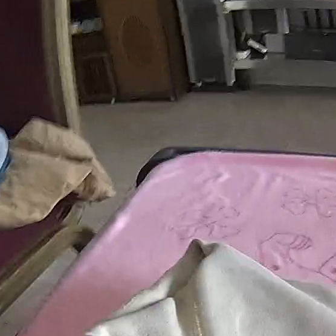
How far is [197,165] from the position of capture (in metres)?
0.567

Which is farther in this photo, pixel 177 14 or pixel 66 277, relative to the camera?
pixel 177 14

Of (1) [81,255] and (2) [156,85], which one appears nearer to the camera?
(1) [81,255]

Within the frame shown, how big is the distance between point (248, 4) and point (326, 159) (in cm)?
179.2

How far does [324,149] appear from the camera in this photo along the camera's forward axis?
155.1 centimetres

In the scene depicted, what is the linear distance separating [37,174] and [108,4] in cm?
197.4

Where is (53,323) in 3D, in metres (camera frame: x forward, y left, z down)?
(0.321, 0.087, 0.118)

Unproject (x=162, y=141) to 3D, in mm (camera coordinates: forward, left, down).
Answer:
(1795, 21, -108)

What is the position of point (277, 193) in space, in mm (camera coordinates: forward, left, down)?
(483, -120, 23)

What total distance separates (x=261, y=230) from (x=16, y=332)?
241mm

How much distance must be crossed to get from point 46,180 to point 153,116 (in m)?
1.729

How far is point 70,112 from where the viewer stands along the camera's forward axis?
508 mm

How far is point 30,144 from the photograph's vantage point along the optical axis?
1.552 feet

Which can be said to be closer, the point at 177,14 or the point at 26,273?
the point at 26,273

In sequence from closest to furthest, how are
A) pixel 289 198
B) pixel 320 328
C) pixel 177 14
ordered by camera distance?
1. pixel 320 328
2. pixel 289 198
3. pixel 177 14

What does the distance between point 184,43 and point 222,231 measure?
2.027 m

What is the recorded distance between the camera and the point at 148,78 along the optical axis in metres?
2.311

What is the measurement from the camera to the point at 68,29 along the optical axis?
502mm

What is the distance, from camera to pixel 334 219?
16.72 inches

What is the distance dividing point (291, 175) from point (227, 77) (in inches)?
74.11

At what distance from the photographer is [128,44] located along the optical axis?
7.385 ft

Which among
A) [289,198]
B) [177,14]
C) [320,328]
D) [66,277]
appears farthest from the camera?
[177,14]

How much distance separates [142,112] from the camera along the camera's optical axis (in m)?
2.205
